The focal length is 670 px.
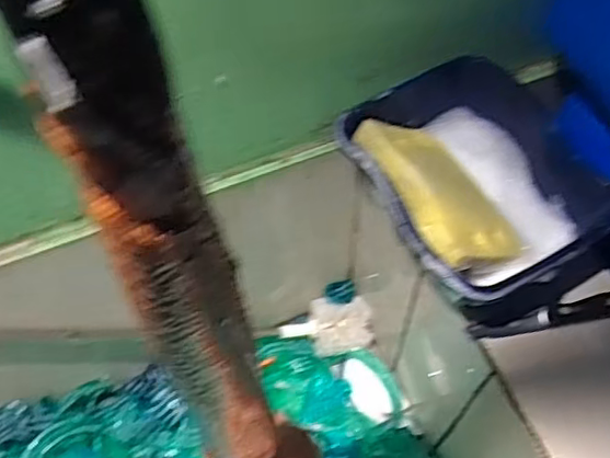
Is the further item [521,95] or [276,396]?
[276,396]

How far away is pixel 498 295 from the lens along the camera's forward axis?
0.469 metres

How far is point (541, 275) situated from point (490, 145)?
160mm

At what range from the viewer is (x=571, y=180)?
54.7 centimetres

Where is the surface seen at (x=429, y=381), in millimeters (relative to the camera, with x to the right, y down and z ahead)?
(159, 194, 842)

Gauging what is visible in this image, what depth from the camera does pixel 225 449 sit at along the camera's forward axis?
1.645 ft

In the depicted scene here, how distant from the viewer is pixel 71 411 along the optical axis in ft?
2.645

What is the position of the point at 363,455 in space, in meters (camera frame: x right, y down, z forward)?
(0.071, 0.275, 0.811)

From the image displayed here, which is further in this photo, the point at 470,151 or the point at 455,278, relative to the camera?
the point at 470,151

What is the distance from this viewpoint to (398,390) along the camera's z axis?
0.829 meters

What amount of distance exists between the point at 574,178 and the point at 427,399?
39.9cm

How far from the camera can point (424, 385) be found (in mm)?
844

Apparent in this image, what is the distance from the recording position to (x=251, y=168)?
2.049 feet

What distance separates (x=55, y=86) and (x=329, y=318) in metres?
0.758

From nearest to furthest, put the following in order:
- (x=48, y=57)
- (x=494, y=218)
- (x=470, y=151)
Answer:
(x=48, y=57) < (x=494, y=218) < (x=470, y=151)

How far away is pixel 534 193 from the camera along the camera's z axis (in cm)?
57.1

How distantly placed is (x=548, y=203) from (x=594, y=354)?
5.47 inches

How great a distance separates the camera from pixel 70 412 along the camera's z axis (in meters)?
0.805

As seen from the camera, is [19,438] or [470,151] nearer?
[470,151]

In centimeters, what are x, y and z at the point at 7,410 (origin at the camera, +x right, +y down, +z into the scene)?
(-33.8, 20.6, 77.9)

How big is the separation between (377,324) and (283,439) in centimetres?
36.3

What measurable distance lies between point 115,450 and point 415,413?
371mm

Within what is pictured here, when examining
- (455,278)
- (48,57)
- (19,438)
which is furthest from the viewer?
(19,438)
